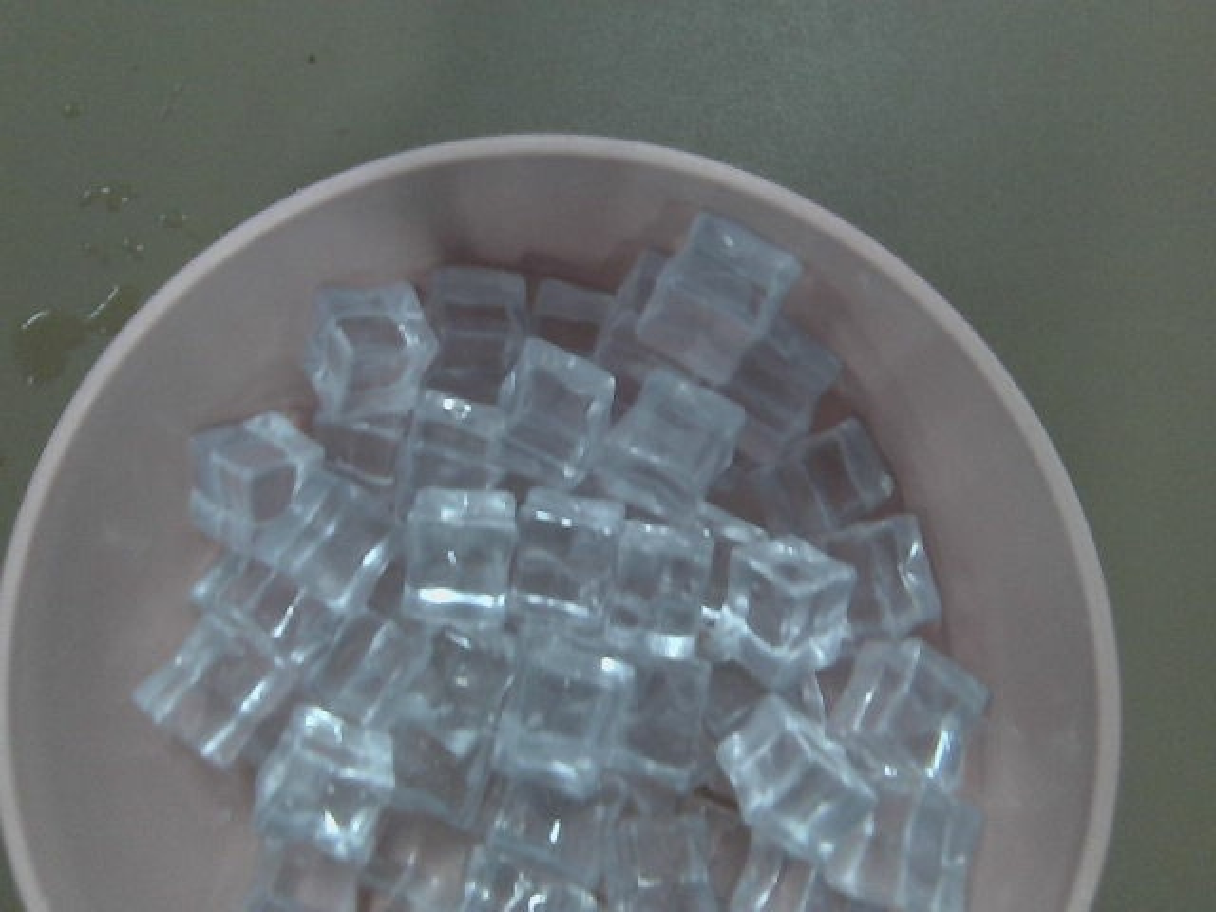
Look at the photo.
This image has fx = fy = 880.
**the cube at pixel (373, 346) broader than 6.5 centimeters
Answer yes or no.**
no

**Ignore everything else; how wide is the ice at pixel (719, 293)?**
Around 2.3 centimeters across.

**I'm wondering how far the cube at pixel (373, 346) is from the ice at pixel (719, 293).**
Estimated: 7.6 centimeters.

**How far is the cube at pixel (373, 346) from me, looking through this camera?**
Around 19.2 centimeters.

